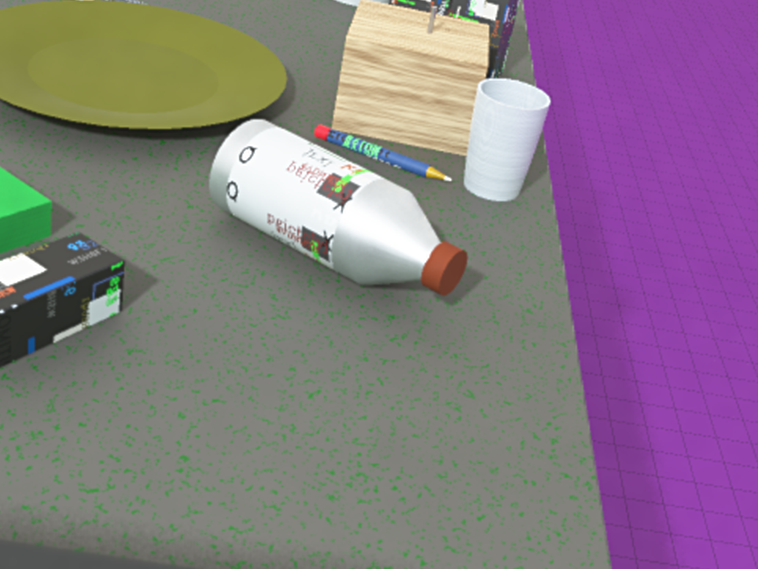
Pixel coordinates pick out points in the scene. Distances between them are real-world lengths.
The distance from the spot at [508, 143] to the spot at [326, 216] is 19 cm.
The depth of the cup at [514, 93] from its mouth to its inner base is 7 cm.
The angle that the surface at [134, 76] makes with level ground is 0 deg.
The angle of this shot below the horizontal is 32 deg.
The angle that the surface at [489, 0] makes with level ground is 90 deg.
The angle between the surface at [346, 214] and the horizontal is 53 deg.
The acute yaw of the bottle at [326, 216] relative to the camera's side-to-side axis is 36 deg.
